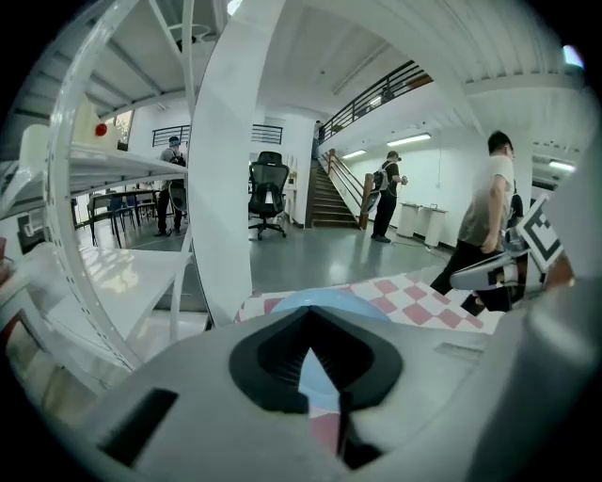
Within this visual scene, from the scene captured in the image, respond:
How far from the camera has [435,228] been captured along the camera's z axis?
217.4cm

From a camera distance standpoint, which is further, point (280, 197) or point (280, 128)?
point (280, 128)

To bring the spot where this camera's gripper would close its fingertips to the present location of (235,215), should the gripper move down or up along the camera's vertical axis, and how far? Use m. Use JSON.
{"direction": "up", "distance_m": 0.153}

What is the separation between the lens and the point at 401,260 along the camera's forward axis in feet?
5.47

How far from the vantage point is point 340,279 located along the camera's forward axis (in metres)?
1.23

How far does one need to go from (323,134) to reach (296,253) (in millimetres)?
5786

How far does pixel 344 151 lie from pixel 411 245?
4.03m

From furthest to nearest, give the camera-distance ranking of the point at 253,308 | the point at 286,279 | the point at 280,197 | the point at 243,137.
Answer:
the point at 280,197
the point at 286,279
the point at 243,137
the point at 253,308

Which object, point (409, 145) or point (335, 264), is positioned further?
point (409, 145)

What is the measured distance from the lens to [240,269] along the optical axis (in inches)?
28.19

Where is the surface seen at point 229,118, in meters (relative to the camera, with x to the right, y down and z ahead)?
(-0.283, -0.450, 0.405)

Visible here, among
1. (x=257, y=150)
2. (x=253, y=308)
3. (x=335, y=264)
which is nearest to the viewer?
(x=253, y=308)

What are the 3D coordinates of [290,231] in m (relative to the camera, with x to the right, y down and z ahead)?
(-0.257, -0.102, 2.445)

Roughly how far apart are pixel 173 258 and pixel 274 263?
923 millimetres

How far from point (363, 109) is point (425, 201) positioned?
295.2cm

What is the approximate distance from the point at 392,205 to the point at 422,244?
3.722 ft

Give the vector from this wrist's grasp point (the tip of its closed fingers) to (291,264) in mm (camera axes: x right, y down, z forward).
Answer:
(-147, 219, 1293)

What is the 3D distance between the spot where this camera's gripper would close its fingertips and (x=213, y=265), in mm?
604

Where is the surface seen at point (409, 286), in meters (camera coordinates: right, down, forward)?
(0.378, 0.180, 0.429)

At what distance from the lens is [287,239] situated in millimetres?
2043

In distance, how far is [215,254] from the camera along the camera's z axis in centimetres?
54.4

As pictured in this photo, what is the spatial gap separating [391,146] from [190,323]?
5240 mm

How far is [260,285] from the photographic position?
1.04m

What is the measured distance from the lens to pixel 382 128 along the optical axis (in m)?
2.53

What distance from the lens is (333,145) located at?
4.18m

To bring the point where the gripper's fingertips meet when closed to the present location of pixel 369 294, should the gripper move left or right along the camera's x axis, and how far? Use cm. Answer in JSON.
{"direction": "right", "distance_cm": 18.8}

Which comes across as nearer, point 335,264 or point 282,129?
point 335,264
